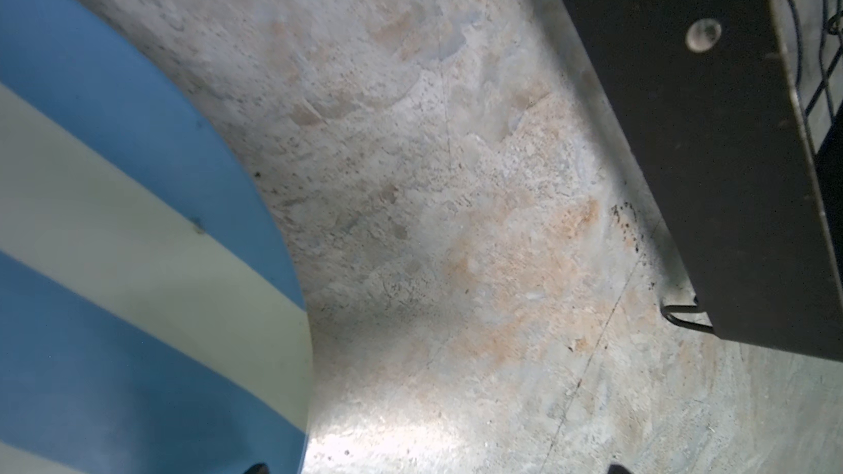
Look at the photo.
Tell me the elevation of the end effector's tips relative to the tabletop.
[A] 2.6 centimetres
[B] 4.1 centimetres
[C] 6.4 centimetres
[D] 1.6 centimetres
B

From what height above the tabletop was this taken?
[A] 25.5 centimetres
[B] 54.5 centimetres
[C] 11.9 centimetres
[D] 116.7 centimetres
C

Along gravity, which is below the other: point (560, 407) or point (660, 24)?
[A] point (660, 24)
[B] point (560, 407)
B

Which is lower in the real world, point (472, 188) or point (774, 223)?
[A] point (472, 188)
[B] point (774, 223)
A

